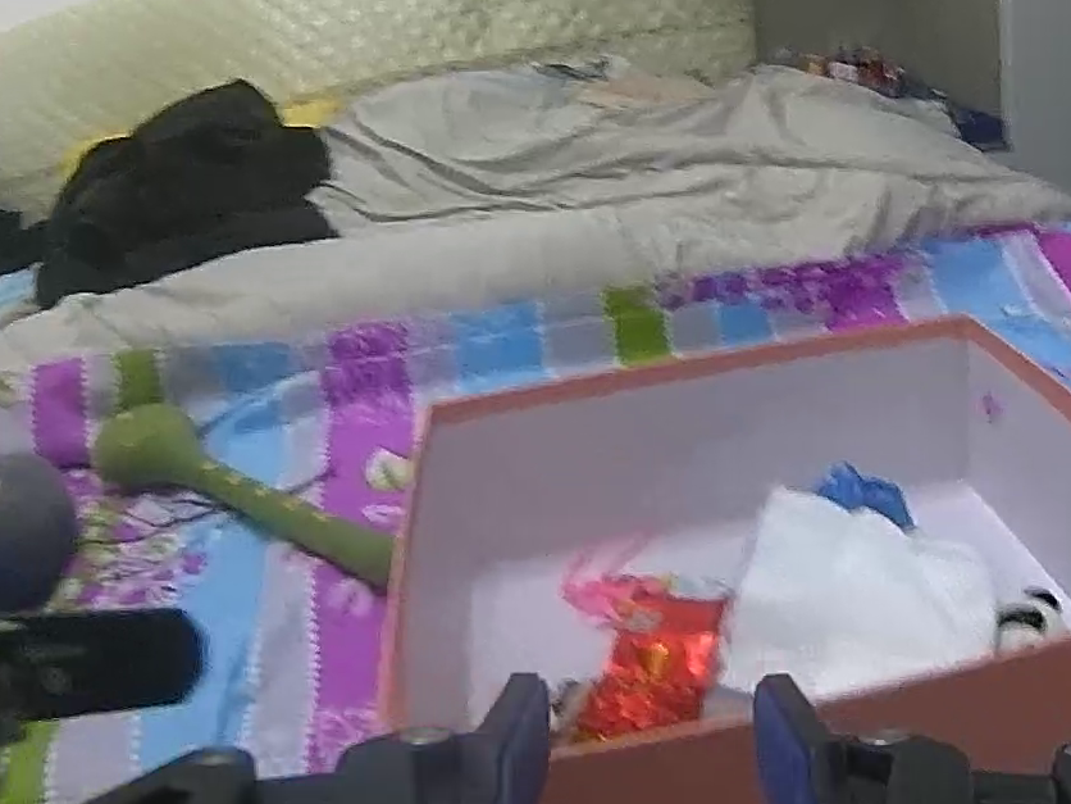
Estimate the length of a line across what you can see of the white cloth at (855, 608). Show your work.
Actual span ≈ 11.4 cm
Endpoints: (738, 585), (994, 636)
Apparent span = sqrt((994 - 738)^2 + (636 - 585)^2) = 261 px
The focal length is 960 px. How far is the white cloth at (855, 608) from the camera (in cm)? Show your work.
Depth = focal length * actual span / apparent span = 960 * 11.4 / 261 = 41.9 cm
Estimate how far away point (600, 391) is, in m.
0.556
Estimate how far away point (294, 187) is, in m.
1.201
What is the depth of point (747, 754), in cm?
29.3
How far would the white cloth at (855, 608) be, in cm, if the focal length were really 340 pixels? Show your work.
Depth = focal length * actual span / apparent span = 340 * 11.4 / 261 = 14.9 cm
